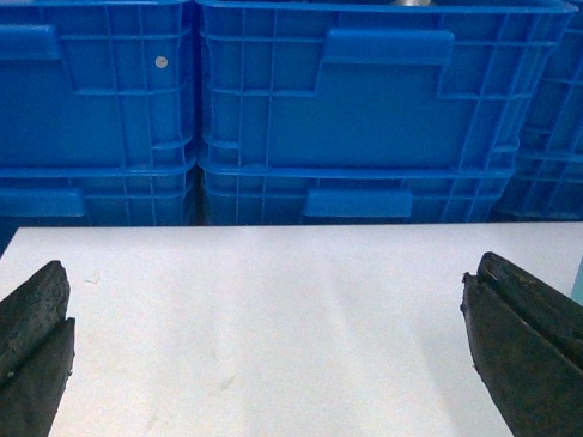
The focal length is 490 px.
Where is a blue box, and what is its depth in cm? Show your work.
Position in the image: (238, 195)
Opposite edges: (203, 193), (495, 202)
Size in the image = sqrt((495 - 203)^2 + (202 - 193)^2) = 292 px
True size ≈ 29.9 cm
Depth = focal length * true size / size in the image = 490 * 29.9 / 292 = 50.2 cm
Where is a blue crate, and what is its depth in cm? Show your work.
Position in the image: (345, 80)
Opposite edges: (203, 56), (545, 60)
Size in the image = sqrt((545 - 203)^2 + (60 - 56)^2) = 342 px
True size ≈ 29.8 cm
Depth = focal length * true size / size in the image = 490 * 29.8 / 342 = 42.7 cm
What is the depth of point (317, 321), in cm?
37.8
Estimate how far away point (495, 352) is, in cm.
9.1
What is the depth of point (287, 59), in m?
0.410
